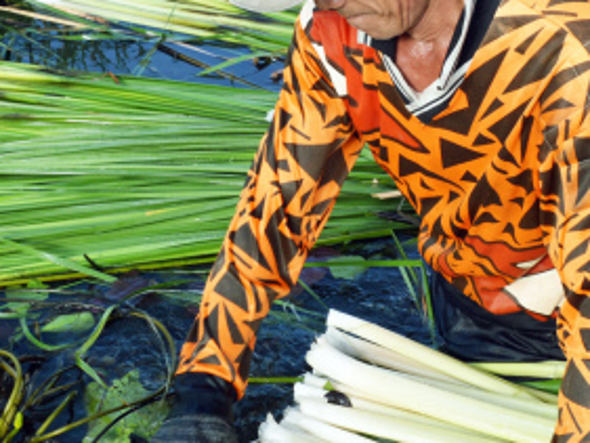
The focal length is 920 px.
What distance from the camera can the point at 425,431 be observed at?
2.04m

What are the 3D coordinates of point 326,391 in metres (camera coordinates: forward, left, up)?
(2.15, -0.07, -0.40)

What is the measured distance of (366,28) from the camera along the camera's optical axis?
1.66 meters

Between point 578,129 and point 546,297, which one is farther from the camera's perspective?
point 546,297

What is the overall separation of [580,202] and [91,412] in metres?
1.29

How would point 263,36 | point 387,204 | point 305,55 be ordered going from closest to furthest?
point 305,55
point 387,204
point 263,36

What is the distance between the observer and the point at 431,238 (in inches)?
93.6

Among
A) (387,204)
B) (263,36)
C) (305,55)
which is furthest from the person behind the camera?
(263,36)

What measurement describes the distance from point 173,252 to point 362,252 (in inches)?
23.4

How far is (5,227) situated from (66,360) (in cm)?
45

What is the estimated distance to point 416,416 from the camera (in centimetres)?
211

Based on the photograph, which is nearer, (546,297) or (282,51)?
(546,297)

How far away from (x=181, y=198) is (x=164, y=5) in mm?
1358

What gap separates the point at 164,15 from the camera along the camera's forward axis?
370 cm

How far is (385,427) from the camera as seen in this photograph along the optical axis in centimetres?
204

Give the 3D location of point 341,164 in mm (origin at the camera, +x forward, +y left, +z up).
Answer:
(2200, -107, 134)

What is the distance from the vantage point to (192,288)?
2.62m

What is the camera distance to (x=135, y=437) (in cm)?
221

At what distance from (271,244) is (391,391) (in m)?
0.43

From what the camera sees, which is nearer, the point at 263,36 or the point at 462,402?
the point at 462,402

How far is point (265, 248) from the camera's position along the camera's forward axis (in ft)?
6.90

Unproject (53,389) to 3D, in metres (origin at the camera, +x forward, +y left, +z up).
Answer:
(2.28, 0.62, -0.43)

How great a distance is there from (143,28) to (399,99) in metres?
2.04
